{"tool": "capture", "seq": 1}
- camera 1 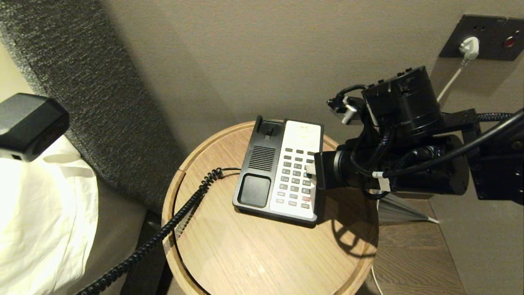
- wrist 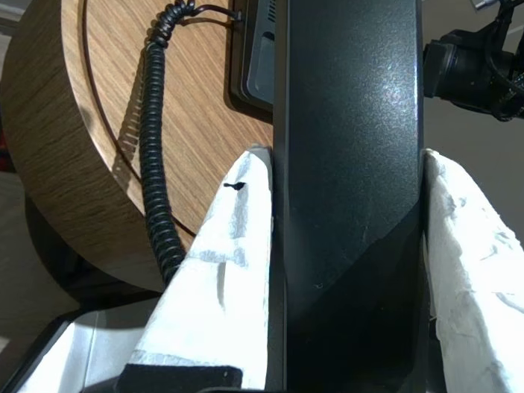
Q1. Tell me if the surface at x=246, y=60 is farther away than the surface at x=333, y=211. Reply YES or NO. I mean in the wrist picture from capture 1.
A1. YES.

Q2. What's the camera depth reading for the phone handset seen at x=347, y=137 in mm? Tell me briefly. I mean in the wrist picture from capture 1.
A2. It's roughly 101 mm from the lens.

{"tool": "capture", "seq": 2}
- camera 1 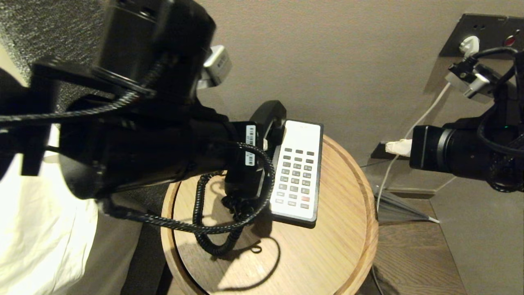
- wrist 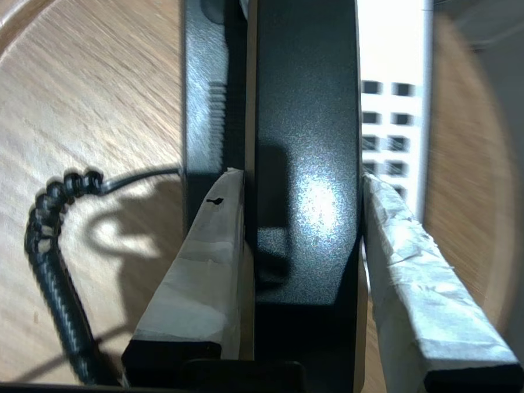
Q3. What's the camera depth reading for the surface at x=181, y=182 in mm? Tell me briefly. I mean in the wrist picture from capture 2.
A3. 250 mm or so.

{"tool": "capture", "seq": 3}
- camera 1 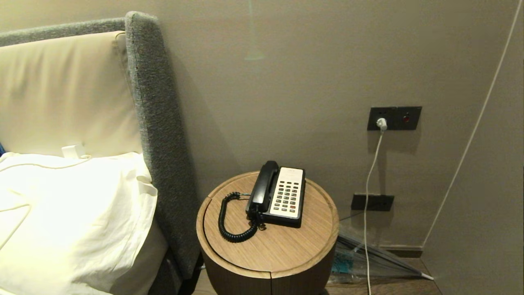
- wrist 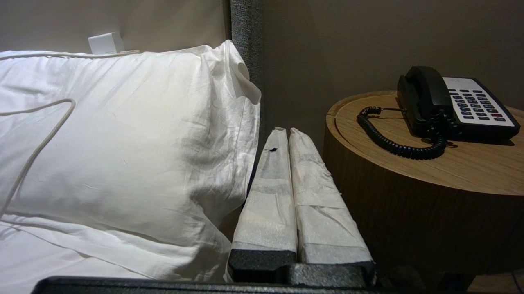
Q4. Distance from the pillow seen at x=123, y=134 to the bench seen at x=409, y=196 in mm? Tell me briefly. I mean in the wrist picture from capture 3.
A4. The distance is about 395 mm.

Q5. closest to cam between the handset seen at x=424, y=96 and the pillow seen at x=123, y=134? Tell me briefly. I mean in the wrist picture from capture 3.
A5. The closer one is the pillow.

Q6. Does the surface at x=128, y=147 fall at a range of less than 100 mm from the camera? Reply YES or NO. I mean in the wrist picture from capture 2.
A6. NO.

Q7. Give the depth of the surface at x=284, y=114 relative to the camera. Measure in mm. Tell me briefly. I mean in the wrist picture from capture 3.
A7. Its depth is about 816 mm.

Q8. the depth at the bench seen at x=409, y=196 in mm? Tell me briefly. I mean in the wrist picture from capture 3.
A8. Roughly 375 mm from the viewpoint.

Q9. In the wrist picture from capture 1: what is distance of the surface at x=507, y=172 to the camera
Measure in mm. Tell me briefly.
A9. I'd estimate 1025 mm.

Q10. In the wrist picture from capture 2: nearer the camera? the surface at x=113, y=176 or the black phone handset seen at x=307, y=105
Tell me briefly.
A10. The black phone handset seen at x=307, y=105 is nearer the lens.

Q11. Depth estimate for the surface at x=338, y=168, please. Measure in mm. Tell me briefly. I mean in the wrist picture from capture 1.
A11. The depth is 101 mm.

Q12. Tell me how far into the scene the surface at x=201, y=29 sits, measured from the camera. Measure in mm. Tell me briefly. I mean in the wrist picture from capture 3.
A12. 553 mm or so.

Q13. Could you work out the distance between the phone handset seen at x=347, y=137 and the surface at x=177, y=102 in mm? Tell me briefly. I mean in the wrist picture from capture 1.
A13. Approximately 335 mm.

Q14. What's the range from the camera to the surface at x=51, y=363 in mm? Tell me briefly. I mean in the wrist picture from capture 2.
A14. Looks like 224 mm.

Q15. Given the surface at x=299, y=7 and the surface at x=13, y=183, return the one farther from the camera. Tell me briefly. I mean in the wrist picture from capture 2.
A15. The surface at x=13, y=183.

